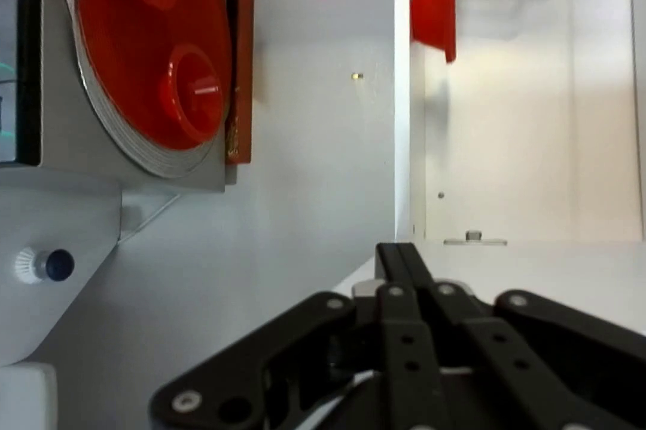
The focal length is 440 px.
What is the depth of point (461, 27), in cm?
82.8
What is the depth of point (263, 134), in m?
0.964
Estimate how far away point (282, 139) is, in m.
0.952
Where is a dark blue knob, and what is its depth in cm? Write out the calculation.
Location: (60, 261)
Edges: (60, 249), (60, 281)
Size in pixels = 281 - 249 = 32 px
Actual size ~ 5.9 cm
Distance from the camera = focal length * actual size / size in pixels = 440 * 5.9 / 32 = 81.1 cm
